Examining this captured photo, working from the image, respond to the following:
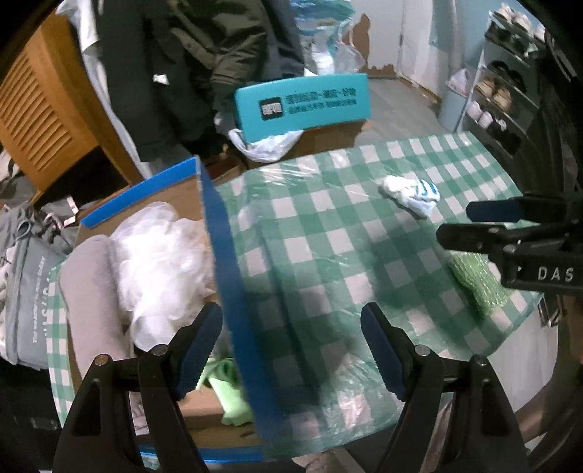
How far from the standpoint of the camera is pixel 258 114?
44.1 centimetres

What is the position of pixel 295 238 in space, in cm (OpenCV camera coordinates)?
(0.6, -0.9, 29.1)

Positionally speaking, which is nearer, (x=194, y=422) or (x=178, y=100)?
(x=194, y=422)

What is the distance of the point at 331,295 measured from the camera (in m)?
0.26

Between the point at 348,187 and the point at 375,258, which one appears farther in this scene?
the point at 348,187

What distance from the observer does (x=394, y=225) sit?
0.31m

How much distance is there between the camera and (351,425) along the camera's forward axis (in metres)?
0.17

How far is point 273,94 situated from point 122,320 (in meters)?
0.50

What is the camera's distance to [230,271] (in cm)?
22.2

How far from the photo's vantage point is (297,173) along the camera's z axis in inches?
13.42

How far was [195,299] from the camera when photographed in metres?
0.20

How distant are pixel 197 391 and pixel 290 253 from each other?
0.21 meters

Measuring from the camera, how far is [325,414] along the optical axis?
185mm

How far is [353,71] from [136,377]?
691 millimetres

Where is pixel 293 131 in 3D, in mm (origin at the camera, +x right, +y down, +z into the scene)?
(7, -272, 488)

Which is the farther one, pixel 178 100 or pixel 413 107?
pixel 413 107

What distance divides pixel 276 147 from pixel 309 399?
0.49 metres

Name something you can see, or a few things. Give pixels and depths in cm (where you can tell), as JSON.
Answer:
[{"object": "wooden louvred cabinet", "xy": [39, 120]}, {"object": "green cloth", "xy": [229, 392], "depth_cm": 19.3}, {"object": "grey bag", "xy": [26, 291]}, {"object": "green-checked tablecloth", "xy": [328, 237], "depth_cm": 29.6}, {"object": "grey cloth", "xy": [91, 291]}, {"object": "shoe rack", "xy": [502, 98]}]
